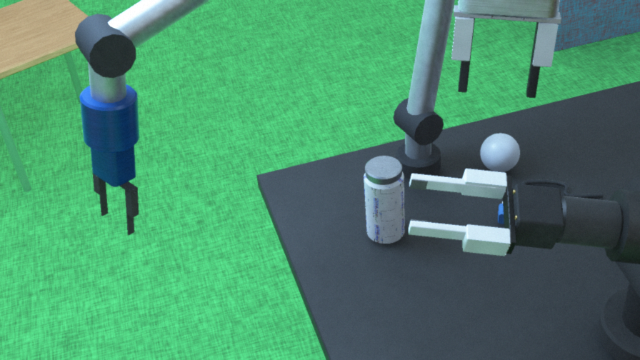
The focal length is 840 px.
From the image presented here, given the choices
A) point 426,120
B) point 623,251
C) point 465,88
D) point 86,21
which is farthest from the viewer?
point 426,120

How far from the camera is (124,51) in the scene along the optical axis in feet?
3.396

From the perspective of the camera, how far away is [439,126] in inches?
55.16

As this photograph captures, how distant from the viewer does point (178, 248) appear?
8.457 ft

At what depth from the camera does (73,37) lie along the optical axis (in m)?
2.714

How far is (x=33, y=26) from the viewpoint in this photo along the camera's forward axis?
109.95 inches

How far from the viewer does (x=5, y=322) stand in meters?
2.395

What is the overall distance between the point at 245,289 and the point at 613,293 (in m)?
1.404

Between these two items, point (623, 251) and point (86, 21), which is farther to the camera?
point (86, 21)

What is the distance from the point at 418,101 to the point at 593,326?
44.5 cm

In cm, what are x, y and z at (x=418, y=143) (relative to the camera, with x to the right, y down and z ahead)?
(16.6, -6.1, 141.9)

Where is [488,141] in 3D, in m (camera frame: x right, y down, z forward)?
(0.285, -0.065, 1.425)

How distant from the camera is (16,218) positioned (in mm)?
2748

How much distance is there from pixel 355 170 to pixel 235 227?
1205 mm

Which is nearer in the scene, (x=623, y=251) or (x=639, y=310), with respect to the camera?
(x=623, y=251)

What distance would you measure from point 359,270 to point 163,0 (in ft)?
1.671

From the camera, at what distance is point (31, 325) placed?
7.805 feet

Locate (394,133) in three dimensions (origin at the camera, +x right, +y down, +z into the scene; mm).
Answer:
(262, -164, 2954)

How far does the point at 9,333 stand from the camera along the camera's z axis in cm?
236.0

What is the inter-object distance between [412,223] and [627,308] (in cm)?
40.5

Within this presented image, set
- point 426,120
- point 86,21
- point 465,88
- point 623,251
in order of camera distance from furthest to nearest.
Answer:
point 426,120, point 86,21, point 465,88, point 623,251

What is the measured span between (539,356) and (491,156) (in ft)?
1.276
